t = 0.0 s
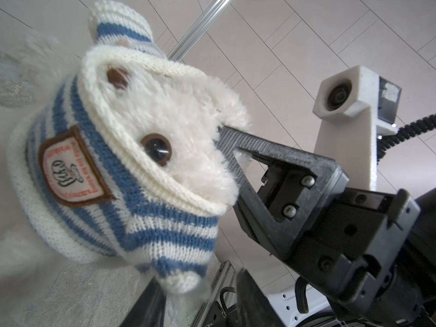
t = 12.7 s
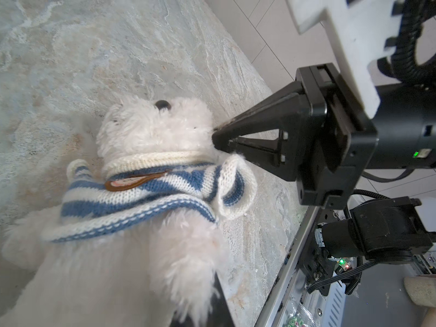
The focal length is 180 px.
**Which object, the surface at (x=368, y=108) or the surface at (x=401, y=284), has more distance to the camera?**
The surface at (x=401, y=284).

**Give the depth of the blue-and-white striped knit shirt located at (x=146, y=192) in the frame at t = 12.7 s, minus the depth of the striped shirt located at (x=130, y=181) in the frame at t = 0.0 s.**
2.2 cm.

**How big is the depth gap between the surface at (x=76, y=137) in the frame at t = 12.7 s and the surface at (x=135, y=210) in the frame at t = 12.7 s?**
13.0 cm.

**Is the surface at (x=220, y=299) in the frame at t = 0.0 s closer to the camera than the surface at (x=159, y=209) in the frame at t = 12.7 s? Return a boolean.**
False

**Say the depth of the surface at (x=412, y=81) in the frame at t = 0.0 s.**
59.9 cm.

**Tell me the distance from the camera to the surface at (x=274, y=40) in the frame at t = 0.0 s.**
68.6 cm.

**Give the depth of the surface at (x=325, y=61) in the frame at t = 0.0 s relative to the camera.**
64.8 cm.

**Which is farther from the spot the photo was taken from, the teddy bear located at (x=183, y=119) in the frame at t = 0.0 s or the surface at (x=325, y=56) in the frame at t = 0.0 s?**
The surface at (x=325, y=56) in the frame at t = 0.0 s.

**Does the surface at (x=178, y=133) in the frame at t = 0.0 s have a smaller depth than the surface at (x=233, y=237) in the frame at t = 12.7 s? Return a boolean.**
True

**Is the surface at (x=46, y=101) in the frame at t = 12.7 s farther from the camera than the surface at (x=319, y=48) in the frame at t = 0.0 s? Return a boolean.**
False

